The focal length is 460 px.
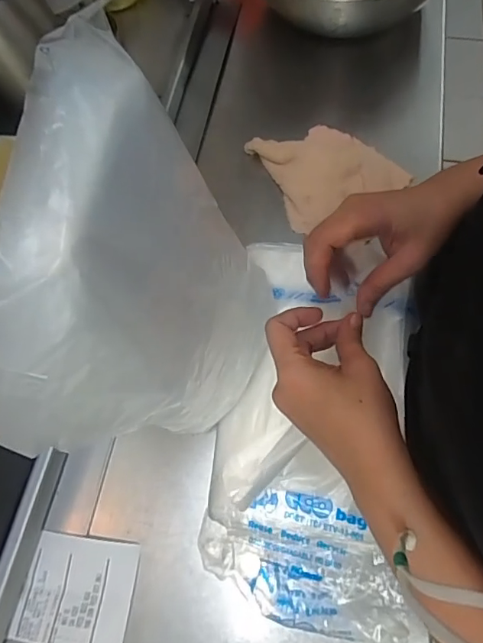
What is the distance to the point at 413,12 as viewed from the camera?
1.722 ft

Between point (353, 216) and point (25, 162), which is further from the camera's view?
point (353, 216)

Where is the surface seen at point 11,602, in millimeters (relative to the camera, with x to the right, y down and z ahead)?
(-192, 229, 450)

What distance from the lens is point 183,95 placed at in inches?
26.20

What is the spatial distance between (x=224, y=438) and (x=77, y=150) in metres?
0.310

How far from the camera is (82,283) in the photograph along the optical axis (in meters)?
0.214

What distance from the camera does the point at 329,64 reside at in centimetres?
63.4

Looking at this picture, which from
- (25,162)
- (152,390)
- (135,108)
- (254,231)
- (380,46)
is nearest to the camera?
(25,162)

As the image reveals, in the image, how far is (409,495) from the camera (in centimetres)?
28.1

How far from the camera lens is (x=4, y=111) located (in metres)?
0.507

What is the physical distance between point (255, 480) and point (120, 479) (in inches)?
6.16

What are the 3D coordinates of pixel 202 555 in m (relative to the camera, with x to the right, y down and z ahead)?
(-0.031, 0.194, 0.439)

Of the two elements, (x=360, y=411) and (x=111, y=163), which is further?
(x=360, y=411)

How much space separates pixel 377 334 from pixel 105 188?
32.8cm

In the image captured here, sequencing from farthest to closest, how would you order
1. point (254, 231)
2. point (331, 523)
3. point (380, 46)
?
point (380, 46) > point (254, 231) > point (331, 523)

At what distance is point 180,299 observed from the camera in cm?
28.6

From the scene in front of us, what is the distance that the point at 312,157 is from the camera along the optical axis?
51.4 centimetres

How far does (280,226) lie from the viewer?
521mm

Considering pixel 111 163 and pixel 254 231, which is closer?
pixel 111 163

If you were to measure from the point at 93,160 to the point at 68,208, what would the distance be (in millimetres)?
29

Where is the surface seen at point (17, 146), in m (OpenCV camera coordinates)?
(-0.101, -0.081, 0.204)

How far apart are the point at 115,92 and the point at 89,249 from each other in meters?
0.086

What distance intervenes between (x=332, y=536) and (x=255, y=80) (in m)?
0.593
